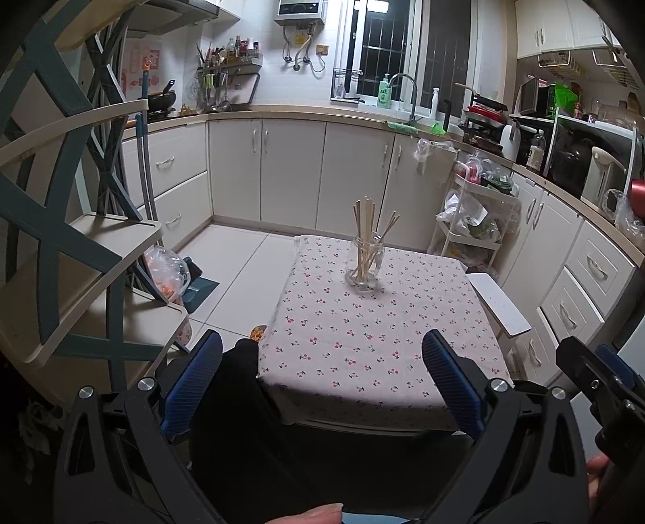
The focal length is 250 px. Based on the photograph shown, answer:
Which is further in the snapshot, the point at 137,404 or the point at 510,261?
the point at 510,261

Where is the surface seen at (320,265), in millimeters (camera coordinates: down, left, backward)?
(7, 0, -689)

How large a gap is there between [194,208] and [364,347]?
1.47 meters

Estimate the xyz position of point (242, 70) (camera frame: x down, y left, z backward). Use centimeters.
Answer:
(-153.0, 61.9, -147.5)

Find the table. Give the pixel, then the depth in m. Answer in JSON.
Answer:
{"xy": [403, 343], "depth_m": 0.489}

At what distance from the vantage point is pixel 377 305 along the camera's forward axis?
0.58 meters

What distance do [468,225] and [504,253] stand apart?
0.989 ft

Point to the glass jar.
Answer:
[363, 264]

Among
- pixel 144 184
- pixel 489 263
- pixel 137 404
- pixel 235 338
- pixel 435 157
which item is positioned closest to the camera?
pixel 137 404

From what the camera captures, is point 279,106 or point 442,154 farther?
point 279,106

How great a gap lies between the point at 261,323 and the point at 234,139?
3.761ft

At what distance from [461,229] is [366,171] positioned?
633 millimetres

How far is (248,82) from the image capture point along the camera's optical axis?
154.8 cm

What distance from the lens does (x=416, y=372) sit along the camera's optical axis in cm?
41.9

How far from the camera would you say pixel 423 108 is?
1.58m

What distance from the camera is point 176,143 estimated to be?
3.626 ft

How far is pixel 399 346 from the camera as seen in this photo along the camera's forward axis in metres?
0.48

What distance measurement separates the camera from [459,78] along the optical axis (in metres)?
1.39

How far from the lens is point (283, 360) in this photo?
0.39m
